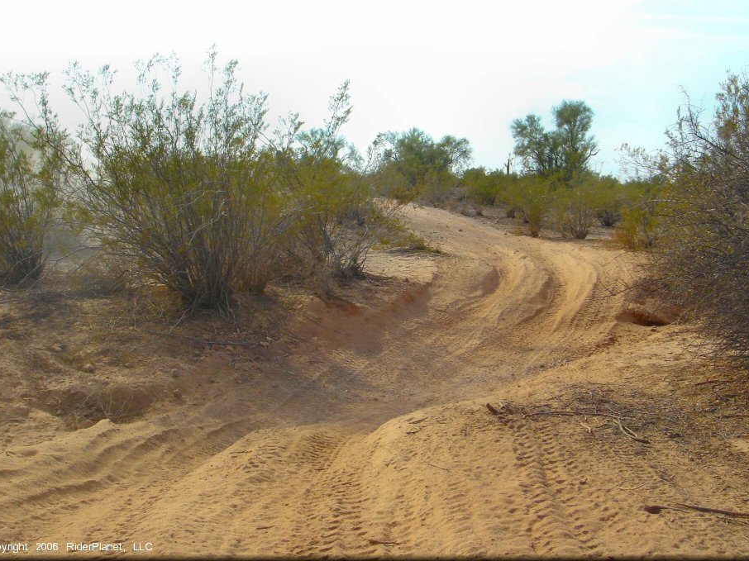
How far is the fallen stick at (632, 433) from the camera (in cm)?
488.7
